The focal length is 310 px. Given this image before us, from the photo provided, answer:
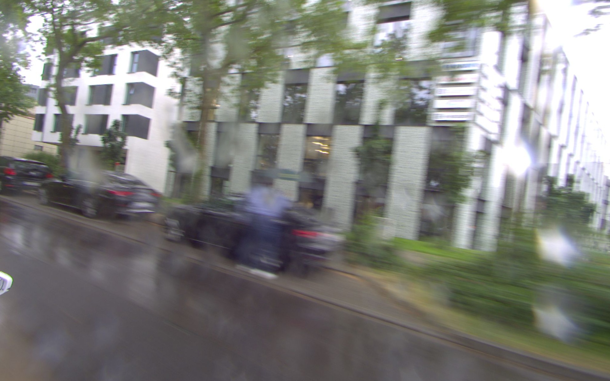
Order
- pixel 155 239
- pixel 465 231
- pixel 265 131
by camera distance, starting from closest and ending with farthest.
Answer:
pixel 155 239
pixel 465 231
pixel 265 131

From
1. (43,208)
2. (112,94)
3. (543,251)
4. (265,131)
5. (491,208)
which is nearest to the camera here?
(543,251)

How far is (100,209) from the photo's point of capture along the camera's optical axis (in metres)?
9.06

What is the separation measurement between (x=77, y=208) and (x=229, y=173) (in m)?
14.9

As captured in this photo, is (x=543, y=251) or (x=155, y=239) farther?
(x=155, y=239)

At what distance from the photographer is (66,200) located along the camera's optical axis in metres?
10.0

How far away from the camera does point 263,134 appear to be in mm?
23489

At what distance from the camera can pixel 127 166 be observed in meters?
30.1

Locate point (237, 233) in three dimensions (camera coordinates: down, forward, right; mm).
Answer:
(622, 5803, -1278)

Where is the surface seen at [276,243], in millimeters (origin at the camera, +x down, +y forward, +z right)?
(789, 5830, -558)

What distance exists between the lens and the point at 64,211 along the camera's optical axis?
10167 millimetres

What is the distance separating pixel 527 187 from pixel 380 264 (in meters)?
3.22

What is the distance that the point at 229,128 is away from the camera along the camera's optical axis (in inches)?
972

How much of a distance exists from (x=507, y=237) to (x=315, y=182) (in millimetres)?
16001

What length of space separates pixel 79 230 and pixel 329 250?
616 cm

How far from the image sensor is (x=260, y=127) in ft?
76.7

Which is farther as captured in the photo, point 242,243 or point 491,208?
point 491,208

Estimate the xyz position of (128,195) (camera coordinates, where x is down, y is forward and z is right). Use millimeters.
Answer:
(-98, 9264, -5253)

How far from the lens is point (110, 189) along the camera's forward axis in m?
9.12

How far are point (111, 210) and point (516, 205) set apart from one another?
1013 cm

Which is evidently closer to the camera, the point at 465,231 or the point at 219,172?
the point at 465,231

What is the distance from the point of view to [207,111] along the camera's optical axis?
1119 cm

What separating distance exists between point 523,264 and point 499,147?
56.3 ft
